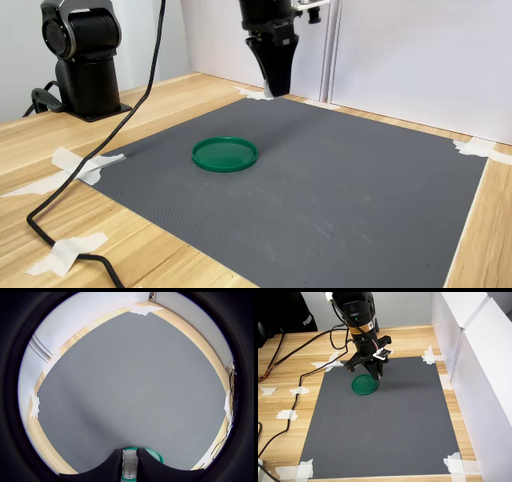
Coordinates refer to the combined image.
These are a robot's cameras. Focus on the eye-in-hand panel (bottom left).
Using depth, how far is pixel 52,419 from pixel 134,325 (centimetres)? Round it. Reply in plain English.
The estimated distance from pixel 134,325 to pixel 52,419 is 25cm.

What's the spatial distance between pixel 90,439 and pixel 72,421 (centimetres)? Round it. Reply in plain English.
Going straight from pixel 90,439 to pixel 72,421 covers 4cm.

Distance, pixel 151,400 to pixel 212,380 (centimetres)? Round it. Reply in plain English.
A string stretched from pixel 151,400 to pixel 212,380 would measure 16cm.

